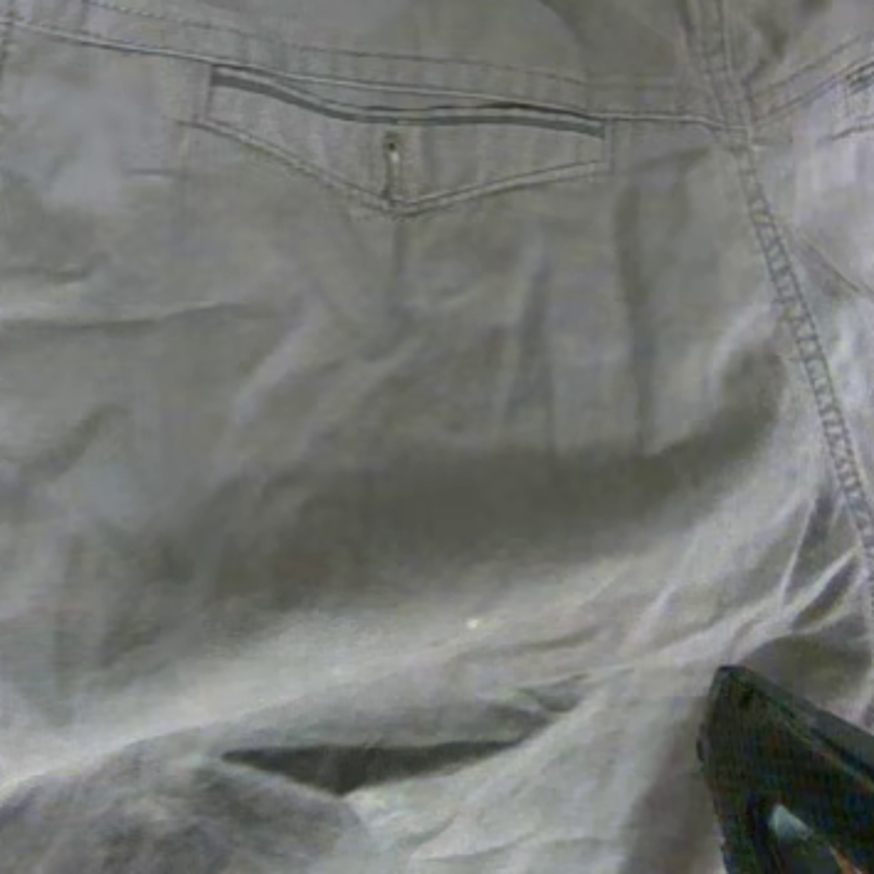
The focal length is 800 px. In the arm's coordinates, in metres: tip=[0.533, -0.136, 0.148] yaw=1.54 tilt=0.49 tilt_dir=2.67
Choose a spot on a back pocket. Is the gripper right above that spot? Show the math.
Back pocket: at (408, 137)
Going straight down, the gripper lands at: (211, 543)
Gap right in the image ≈ 0.063 m
Gap up in the image ≈ 0.125 m
Image right, in the arm's axes = (cos(yaw), sin(yaw)) = (cos(1.54), sin(1.54)) = (0.031, 1.000)
Image up, in the arm's axes = (-sin(yaw), cos(yaw)) = (-1.000, 0.031)
Move = gap right × image right + gap up × image up = 0.063 × (0.031, 1.000) + 0.125 × (-1.000, 0.031) = (-0.123, 0.067) m
Target = tip + move = (0.533, -0.136) + (-0.123, 0.067) = (0.410, -0.069) m
Distance to move = √((-0.123)² + 0.067²) = 0.140 m
Lined up (within 0.02 m)? 0.140 ≥ 0.02, so no
